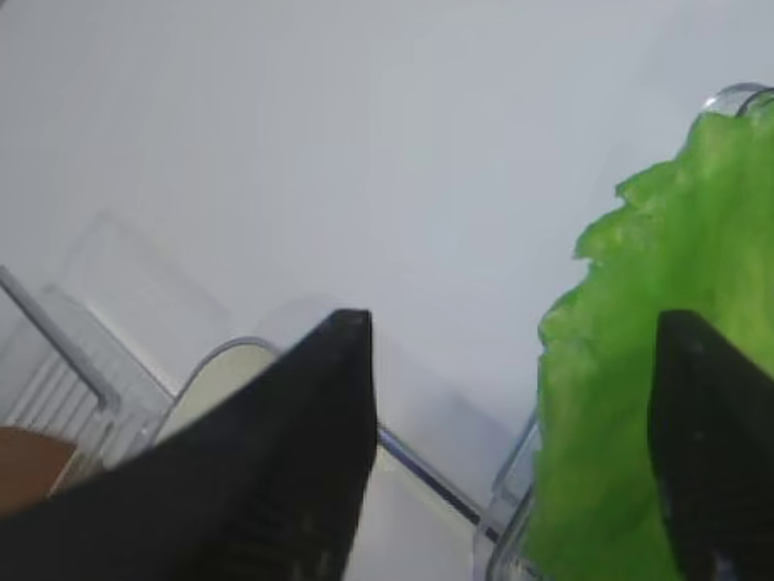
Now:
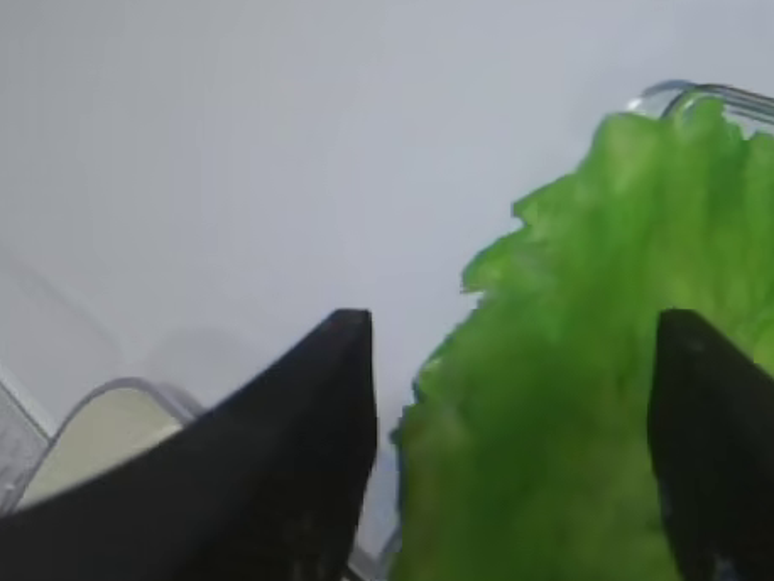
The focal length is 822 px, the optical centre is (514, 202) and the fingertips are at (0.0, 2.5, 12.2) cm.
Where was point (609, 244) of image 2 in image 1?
[697, 219]
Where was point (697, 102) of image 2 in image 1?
[769, 102]
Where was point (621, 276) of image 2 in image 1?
[706, 245]
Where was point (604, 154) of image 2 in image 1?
[696, 147]
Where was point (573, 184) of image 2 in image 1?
[674, 170]
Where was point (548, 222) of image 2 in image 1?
[654, 198]
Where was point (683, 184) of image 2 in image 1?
[757, 172]
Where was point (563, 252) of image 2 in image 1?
[665, 223]
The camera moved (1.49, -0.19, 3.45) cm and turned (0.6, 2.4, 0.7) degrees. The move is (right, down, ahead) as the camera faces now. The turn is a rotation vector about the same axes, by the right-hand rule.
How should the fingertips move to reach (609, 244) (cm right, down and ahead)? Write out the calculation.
In image 1: (697, 219)
Lens distortion: small
With the camera's turn undone = (697, 219) rotated by (-0.6, -2.4, -0.7) degrees = (661, 225)
Disparity in x = 661 − 609 = 52 px
Pixels from centre = 661 − 514 = 147 px
Depth = (focal length × move right − pixels from centre × move ahead) / disparity = (822 × 1.49 − 147 × 3.45) / 52 = (1224.78 − 507.15) / 52 = 717.63 / 52 = 13.8 cm
Right of the camera = (x − centre x) × depth / focal length = (609 − 514) × 13.8 / 822 = 1.6 cm
Down from the camera = (y − centre y) × depth / focal length = (244 − 202) × 13.8 / 822 = 0.7 cm
Offset = (right, down, depth) − fingertips = (1.6, 0.7, 13.8) − (0.0, 2.5, 12.2) = (1.6, -1.8, 1.6) cm
Would the fingertips close on that exact spot? no
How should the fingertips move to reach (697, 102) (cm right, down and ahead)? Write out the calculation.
In image 1: (769, 102)
Lens distortion: small
With the camera's turn undone = (769, 102) rotated by (-0.6, -2.4, -0.7) degrees = (730, 109)
Disparity in x = 730 − 697 = 33 px
Pixels from centre = 730 − 514 = 216 px
Depth = (focal length × move right − pixels from centre × move ahead) / disparity = (822 × 1.49 − 216 × 3.45) / 33 = (1224.78 − 745.2) / 33 = 479.58 / 33 = 14.5 cm
Right of the camera = (x − centre x) × depth / focal length = (697 − 514) × 14.5 / 822 = 3.2 cm
Down from the camera = (y − centre y) × depth / focal length = (102 − 202) × 14.5 / 822 = -1.8 cm
Offset = (right, down, depth) − fingertips = (3.2, -1.8, 14.5) − (0.0, 2.5, 12.2) = (3.2, -4.3, 2.3) cm
Would the fingertips close on that exact spot? no
